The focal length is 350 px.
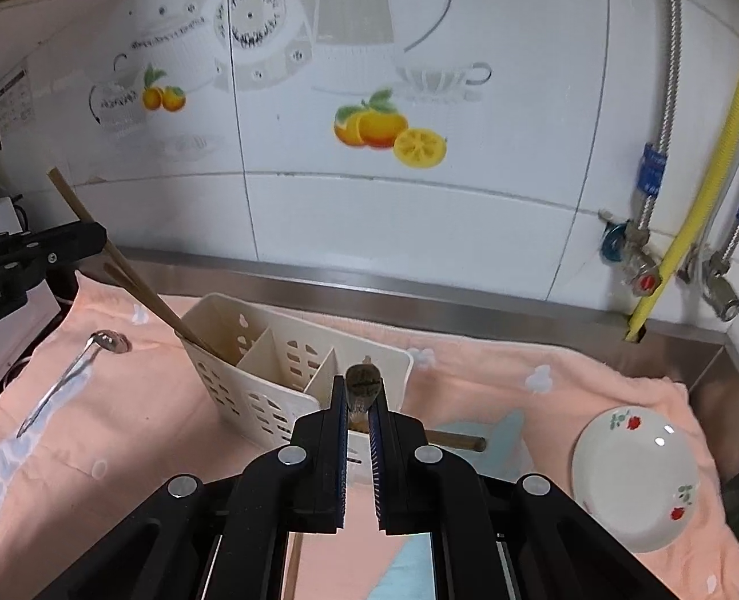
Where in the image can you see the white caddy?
(297, 380)

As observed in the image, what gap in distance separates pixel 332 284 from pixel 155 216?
0.26 metres

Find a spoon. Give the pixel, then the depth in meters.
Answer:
(74, 368), 0.368 meters

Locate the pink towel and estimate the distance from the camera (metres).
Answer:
(137, 426), 0.331 metres

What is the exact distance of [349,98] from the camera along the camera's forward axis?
0.27 meters

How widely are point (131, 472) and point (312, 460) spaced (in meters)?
0.36

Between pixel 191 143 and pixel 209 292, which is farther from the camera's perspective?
pixel 209 292

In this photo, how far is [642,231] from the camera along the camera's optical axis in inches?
9.47

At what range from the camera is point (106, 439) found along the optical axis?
0.31 meters

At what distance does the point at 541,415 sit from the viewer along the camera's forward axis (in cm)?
36.2

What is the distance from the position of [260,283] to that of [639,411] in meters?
0.48

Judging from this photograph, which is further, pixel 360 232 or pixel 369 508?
pixel 360 232

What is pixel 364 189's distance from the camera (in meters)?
0.32

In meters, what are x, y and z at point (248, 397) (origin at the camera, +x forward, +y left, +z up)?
(0.265, 0.097, -0.079)

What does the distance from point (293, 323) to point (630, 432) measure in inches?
15.91

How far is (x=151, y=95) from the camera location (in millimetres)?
281

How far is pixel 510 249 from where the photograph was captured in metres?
0.33

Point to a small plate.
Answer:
(635, 477)

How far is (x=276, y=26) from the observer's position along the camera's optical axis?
0.751 feet

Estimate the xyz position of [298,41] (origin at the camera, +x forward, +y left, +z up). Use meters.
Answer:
(0.237, 0.057, 0.222)

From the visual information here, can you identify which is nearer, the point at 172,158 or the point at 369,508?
the point at 369,508
